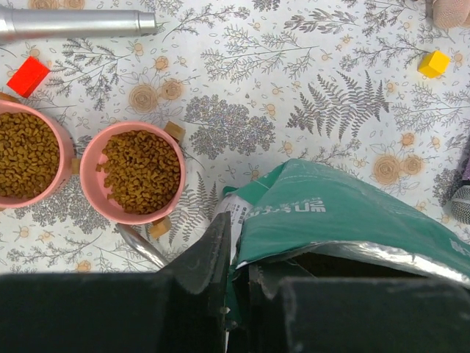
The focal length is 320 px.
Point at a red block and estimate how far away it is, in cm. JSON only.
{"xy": [28, 76], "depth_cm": 41.4}
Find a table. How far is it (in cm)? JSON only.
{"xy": [341, 44], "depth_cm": 45.9}
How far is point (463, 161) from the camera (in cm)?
47.8
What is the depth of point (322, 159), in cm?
46.0
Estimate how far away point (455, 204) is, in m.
0.45
